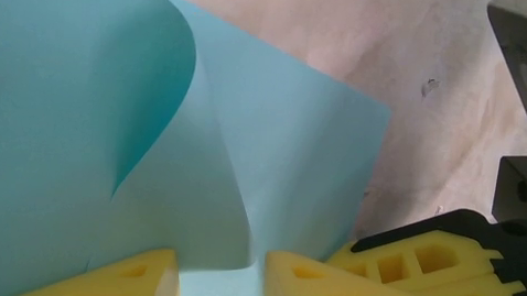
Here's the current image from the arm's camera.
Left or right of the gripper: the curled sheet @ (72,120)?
left
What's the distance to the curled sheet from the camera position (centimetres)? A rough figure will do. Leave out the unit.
7
